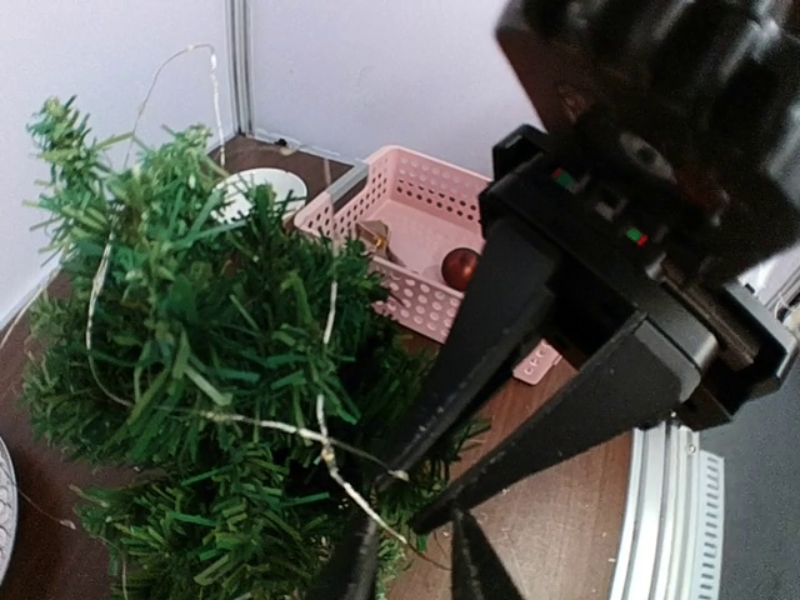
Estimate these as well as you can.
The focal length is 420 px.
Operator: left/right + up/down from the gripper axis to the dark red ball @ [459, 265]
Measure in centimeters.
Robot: 4.7 to the right and 5.1 down
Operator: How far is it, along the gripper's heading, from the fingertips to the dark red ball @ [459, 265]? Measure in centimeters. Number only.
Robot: 36.5
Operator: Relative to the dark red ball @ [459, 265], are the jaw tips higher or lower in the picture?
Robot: lower
